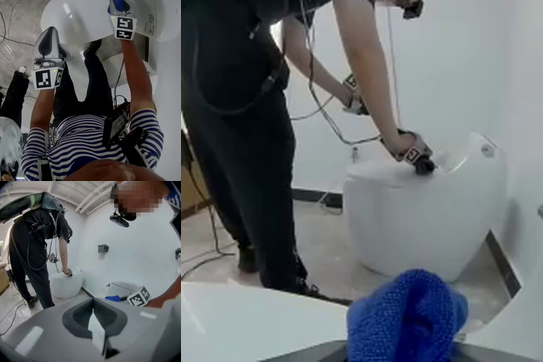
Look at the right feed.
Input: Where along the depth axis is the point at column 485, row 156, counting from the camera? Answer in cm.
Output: approx. 79.5 centimeters
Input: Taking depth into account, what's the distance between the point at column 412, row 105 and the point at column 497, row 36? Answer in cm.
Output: approx. 68.7 centimeters
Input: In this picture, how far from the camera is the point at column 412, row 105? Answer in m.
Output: approx. 1.567 meters
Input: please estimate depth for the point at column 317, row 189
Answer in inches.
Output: approx. 75.1 inches
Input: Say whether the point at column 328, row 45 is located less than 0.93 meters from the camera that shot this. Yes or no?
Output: no
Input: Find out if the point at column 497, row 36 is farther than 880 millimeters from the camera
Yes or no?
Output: yes
